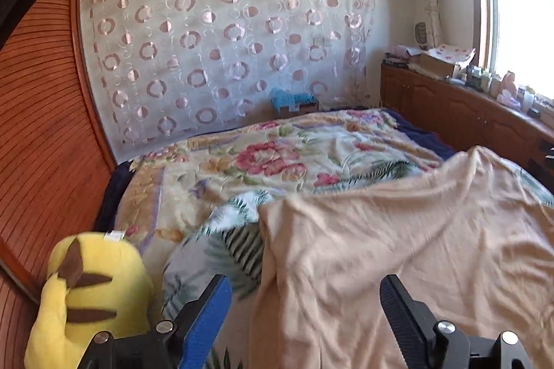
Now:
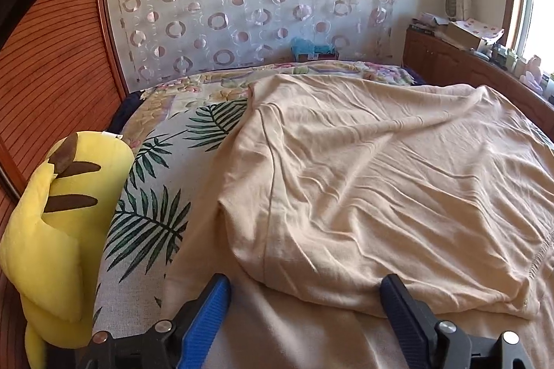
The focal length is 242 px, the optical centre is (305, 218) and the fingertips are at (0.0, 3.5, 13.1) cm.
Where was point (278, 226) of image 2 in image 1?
out of view
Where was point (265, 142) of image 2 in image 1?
[305, 321]
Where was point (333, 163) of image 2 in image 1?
[361, 319]
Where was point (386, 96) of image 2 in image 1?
[393, 207]
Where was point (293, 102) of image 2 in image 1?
[315, 252]
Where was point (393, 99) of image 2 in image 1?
[400, 208]
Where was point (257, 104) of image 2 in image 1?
[280, 256]
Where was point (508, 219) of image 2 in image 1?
[503, 316]
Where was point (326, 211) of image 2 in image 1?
[361, 364]
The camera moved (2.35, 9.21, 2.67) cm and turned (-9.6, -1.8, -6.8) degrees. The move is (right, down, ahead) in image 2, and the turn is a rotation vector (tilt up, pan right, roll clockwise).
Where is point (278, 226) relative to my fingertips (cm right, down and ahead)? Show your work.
In image 1: out of view, so can't triangulate
Depth by eye ≈ 12.1 cm
Right of the camera = (x - centre x) × depth / focal length = (278 - 305) × 12.1 / 242 = -1.3 cm
Down from the camera = (y - centre y) × depth / focal length = (226 - 218) × 12.1 / 242 = 0.4 cm
Offset = (right, down, depth) - fingertips = (-1.3, 0.4, 12.1) - (0.0, 3.5, 13.1) = (-1.3, -3.1, -1.0) cm
Between the fingers? no
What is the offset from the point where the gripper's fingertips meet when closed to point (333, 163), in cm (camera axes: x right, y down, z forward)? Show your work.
In image 1: (361, 319)
Lens distortion: too large to triangulate
Depth by eye ≈ 16.1 cm
Right of the camera = (x - centre x) × depth / focal length = (333 - 305) × 16.1 / 242 = 1.9 cm
Down from the camera = (y - centre y) × depth / focal length = (163 - 218) × 16.1 / 242 = -3.7 cm
Offset = (right, down, depth) - fingertips = (1.9, -3.7, 16.1) - (0.0, 3.5, 13.1) = (1.9, -7.2, 3.0) cm
Between the fingers? no
